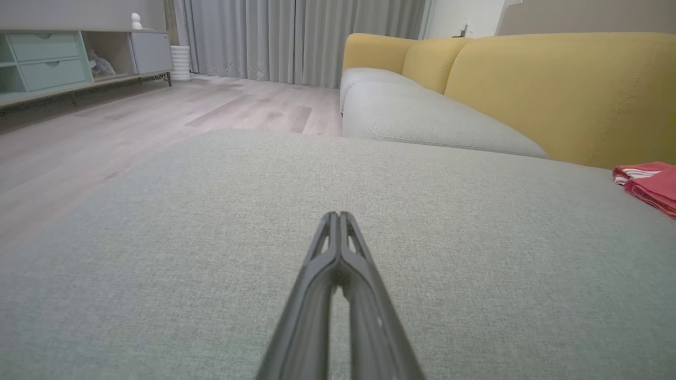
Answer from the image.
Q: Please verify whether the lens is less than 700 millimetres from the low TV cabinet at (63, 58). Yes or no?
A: no
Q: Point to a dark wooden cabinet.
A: This image doesn't seem to have a dark wooden cabinet in it.
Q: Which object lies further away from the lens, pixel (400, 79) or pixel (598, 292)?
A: pixel (400, 79)
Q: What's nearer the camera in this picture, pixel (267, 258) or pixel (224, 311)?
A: pixel (224, 311)
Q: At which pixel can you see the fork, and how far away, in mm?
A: I can't answer that: there isn't a fork in the photo.
